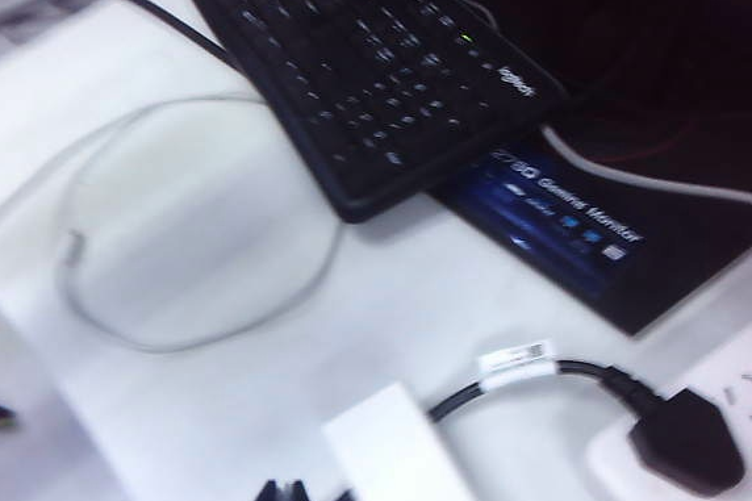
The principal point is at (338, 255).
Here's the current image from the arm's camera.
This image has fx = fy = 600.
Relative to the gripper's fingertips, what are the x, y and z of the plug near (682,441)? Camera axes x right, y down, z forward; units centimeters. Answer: (14.1, 3.4, 13.5)
